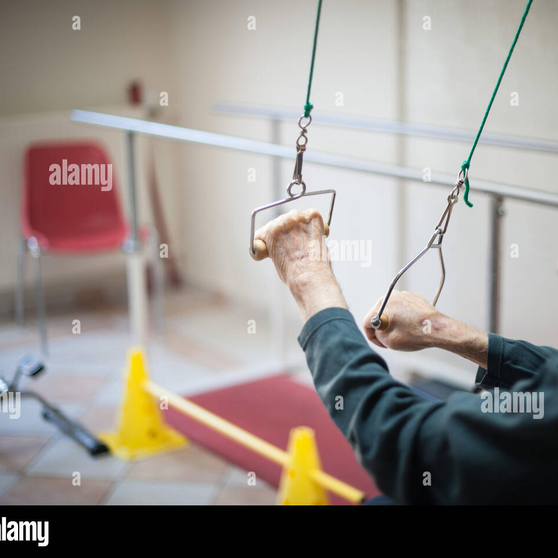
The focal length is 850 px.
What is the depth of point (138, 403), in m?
2.859
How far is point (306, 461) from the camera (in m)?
2.336
